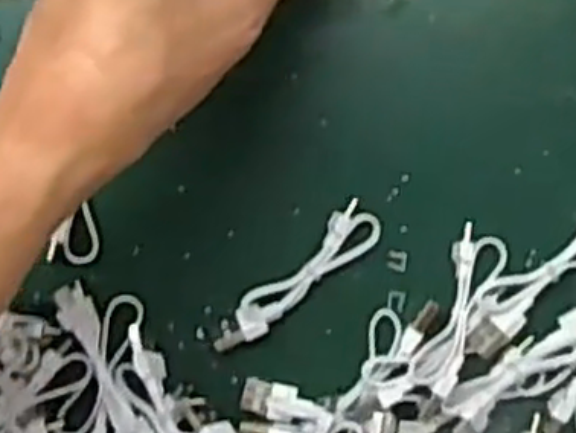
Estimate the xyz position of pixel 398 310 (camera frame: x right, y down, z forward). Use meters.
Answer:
(0.044, 0.037, 0.410)

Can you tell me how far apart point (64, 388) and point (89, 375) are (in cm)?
1.1

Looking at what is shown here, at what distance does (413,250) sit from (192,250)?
0.088 metres

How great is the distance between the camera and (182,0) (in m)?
0.313

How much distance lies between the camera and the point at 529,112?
1.335 feet

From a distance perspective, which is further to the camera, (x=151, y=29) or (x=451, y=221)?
(x=451, y=221)

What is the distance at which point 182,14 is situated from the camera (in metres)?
0.314

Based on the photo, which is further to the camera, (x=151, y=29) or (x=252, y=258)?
(x=252, y=258)

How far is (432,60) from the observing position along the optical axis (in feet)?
1.341

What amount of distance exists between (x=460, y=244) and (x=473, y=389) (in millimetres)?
56

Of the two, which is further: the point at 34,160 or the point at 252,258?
the point at 252,258

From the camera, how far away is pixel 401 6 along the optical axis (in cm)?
40.7

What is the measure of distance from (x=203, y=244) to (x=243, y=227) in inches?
0.69

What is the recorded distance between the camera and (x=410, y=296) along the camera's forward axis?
1.343ft

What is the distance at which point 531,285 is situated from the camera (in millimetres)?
397

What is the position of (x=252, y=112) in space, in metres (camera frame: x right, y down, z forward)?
(-0.014, -0.041, 0.412)

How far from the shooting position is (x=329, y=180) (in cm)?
41.2

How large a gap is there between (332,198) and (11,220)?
146 mm

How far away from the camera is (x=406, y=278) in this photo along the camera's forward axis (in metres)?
0.411

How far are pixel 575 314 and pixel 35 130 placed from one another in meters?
0.218

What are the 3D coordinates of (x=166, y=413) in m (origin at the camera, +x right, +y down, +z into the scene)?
(-0.047, 0.077, 0.405)
